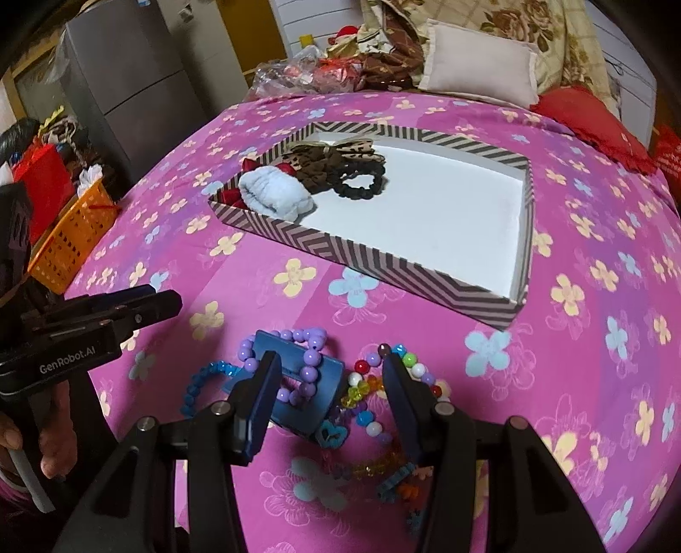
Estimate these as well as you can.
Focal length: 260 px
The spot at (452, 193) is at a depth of 246 millimeters.
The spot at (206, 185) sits 394 millimeters from the camera.
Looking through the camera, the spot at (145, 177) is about 596 millimeters away.
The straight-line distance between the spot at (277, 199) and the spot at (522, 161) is 293 millimeters.
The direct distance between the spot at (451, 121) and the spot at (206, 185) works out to 447 millimeters.
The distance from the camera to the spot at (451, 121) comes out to 349 millimeters.
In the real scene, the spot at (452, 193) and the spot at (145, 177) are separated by 815 millimeters, point to point.
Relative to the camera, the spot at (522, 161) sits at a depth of 218 millimeters.
